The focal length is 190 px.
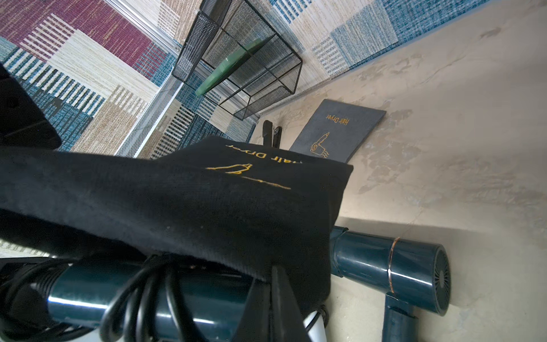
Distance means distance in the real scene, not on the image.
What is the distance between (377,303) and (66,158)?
0.36 meters

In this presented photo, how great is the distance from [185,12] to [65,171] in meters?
0.74

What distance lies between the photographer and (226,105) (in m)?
0.90

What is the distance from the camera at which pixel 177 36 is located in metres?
0.72

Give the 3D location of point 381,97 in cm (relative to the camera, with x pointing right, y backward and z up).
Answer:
(25.0, -43.3, 15.1)

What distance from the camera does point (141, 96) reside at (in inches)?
28.02

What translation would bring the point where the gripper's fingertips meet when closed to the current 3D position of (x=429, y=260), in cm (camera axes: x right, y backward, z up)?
(17.0, -11.0, -4.0)

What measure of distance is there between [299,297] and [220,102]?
0.91m

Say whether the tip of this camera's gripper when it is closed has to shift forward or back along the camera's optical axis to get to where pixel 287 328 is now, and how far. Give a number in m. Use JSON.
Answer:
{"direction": "back", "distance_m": 0.035}

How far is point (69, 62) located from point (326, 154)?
824 millimetres

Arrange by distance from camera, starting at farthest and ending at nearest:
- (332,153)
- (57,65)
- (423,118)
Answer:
(57,65) > (332,153) > (423,118)

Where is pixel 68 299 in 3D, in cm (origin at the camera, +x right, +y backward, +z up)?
(-9.8, -9.3, -5.9)

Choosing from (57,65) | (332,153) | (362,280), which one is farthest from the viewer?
(57,65)

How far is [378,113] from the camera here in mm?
408

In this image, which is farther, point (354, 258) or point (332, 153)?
point (332, 153)

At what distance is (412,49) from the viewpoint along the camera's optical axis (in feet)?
1.39

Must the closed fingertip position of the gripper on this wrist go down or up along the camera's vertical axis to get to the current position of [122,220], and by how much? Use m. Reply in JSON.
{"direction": "up", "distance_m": 0.030}

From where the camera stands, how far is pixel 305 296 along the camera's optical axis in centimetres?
9.1

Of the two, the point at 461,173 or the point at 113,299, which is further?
the point at 461,173

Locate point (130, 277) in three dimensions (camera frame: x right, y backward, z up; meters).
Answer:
(-0.072, -0.099, -0.052)

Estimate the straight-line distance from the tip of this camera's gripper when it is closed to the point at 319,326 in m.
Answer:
0.27

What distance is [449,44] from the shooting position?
36.6cm

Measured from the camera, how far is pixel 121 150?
646 millimetres

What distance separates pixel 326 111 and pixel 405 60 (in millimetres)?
196

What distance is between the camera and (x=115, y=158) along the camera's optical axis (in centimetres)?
9.5

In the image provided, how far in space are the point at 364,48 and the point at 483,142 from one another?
379 millimetres

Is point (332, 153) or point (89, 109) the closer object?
point (332, 153)
